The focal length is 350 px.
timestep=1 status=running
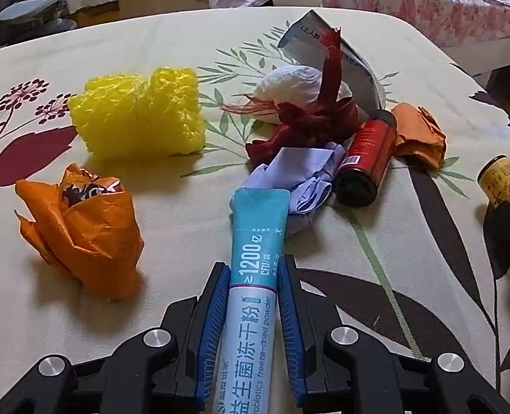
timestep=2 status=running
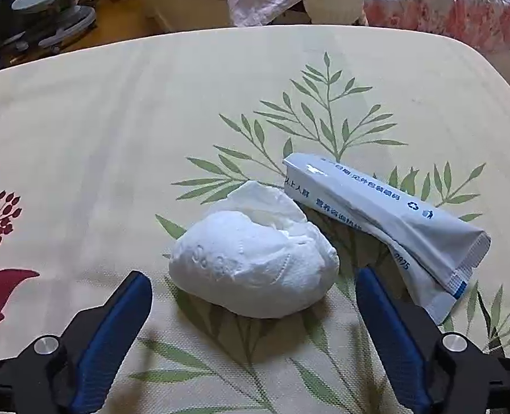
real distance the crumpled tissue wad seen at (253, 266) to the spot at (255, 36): 24 cm
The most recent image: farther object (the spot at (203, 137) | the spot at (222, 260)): the spot at (203, 137)
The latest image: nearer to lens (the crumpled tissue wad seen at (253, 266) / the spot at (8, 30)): the crumpled tissue wad seen at (253, 266)
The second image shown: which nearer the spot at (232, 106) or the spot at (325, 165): the spot at (325, 165)
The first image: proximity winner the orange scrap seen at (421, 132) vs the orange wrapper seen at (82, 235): the orange wrapper
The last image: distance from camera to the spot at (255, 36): 28 cm
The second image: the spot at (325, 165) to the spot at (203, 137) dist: 8 cm
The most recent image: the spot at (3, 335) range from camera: 12 cm
